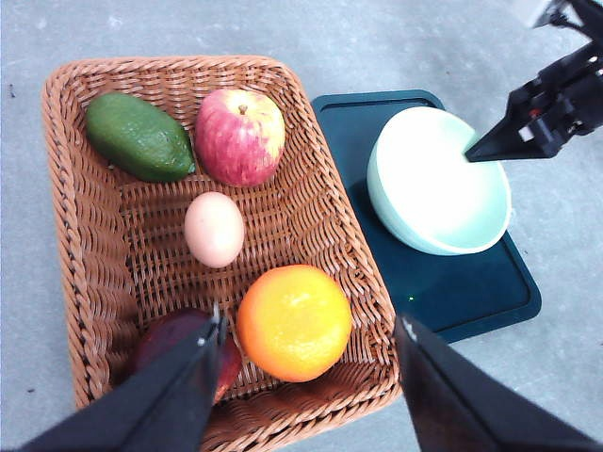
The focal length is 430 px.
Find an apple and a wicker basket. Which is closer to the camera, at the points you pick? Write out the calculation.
Apple: pixel (238, 137), depth ≈ 31.3 cm
Wicker basket: pixel (66, 235), depth ≈ 26.4 cm
Comparison: 26.4 < 31.3
Answer: wicker basket
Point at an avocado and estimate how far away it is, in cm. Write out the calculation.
Position in the image: (138, 137)
Edge pixels: (122, 169), (159, 108)
Apparent span = √((159 - 122)² + (169 - 108)²) = 71 px
Real span ≈ 5.5 cm
Distance from the camera = focal length × real span / apparent span = 430 × 5.5 / 71 = 33.3 cm
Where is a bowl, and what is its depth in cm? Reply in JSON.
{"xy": [438, 179], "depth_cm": 43.1}
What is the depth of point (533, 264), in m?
0.436
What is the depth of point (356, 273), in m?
0.315
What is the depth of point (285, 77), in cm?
37.4
